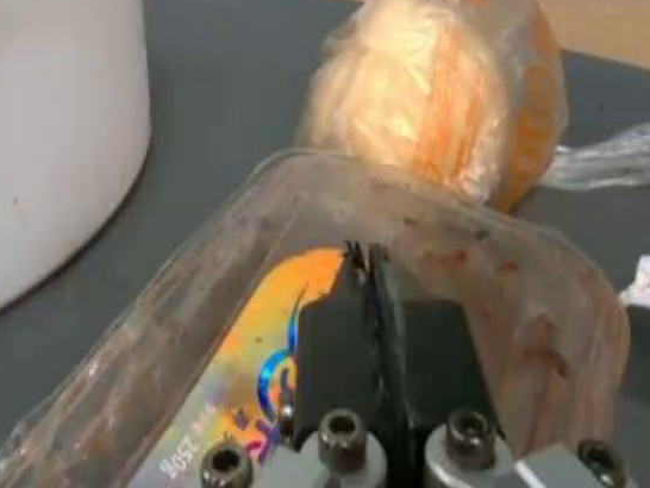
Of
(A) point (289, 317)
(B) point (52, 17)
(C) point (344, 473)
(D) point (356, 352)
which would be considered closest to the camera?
(C) point (344, 473)

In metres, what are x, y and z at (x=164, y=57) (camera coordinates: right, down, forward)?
(-0.093, -0.081, 0.340)

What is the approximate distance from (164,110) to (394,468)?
23.6 cm

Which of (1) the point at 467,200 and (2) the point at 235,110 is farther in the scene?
(2) the point at 235,110

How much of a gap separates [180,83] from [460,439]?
26.3 centimetres

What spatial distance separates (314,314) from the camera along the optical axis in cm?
11.6

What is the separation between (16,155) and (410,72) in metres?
0.130

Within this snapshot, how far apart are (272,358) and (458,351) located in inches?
1.80

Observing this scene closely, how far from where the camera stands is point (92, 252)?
0.737 ft

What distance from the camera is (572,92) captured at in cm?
28.0

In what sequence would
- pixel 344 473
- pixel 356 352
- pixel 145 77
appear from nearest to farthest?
pixel 344 473
pixel 356 352
pixel 145 77

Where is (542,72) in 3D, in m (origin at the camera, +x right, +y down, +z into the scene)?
(0.077, -0.046, 0.209)

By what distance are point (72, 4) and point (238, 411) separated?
11.9 cm

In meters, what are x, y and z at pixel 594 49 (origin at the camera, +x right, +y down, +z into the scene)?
(0.145, -0.078, 0.315)

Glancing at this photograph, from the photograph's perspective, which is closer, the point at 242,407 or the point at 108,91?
the point at 242,407

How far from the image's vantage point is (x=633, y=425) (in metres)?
0.160

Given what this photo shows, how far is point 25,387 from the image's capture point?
18.4 cm

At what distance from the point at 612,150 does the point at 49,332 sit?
21.8cm

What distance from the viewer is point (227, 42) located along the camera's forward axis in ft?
1.141

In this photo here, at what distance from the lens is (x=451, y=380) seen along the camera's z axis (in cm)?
10.1

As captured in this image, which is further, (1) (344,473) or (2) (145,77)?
(2) (145,77)

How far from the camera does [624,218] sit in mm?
215

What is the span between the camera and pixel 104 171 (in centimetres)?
22.3
